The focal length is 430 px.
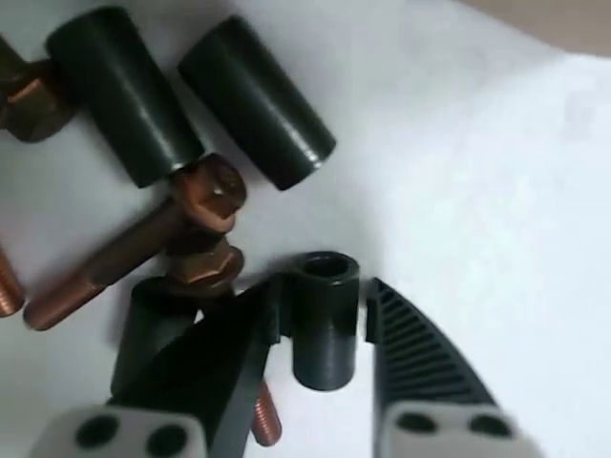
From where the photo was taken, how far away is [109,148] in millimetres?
102

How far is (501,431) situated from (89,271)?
3.87 inches

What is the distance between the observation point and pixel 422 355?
0.313ft

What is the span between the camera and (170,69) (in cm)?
9.5

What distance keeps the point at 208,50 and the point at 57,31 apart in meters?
0.029

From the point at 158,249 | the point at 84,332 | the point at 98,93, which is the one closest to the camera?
the point at 98,93

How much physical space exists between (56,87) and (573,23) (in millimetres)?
106

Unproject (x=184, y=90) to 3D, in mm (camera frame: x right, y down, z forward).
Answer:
(-29, -31, 97)

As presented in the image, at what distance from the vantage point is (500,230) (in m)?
0.108

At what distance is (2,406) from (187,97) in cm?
12.2

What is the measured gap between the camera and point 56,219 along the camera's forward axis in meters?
0.111

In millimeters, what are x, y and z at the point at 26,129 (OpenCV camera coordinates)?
(-61, -21, 91)

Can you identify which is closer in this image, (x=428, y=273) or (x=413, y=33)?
(x=413, y=33)

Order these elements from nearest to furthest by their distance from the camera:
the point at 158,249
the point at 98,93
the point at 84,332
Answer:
the point at 98,93
the point at 158,249
the point at 84,332

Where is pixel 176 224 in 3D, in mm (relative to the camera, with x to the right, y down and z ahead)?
(-33, -1, 102)

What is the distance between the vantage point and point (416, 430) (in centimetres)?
7.5

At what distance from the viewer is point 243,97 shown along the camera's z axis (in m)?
0.084

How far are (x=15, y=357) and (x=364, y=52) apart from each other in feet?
0.439

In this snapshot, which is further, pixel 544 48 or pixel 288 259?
pixel 288 259

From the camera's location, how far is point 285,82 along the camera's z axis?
0.087 m

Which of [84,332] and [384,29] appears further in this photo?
[84,332]

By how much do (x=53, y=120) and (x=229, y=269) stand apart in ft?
0.162

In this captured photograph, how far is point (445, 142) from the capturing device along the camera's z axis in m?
0.099
